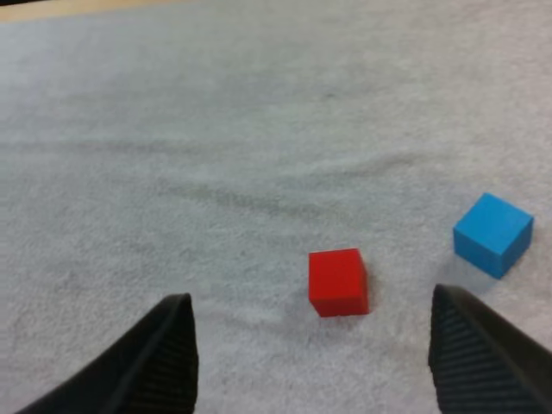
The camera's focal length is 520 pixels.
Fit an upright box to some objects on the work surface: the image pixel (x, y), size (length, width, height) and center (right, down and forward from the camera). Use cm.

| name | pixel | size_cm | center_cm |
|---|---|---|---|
| blue cube | [494, 234] | [4.3, 4.2, 3.9] | [16.2, 2.4, 39.2] |
| red cube | [337, 279] | [4.2, 4.1, 3.8] | [5.0, 6.1, 40.5] |

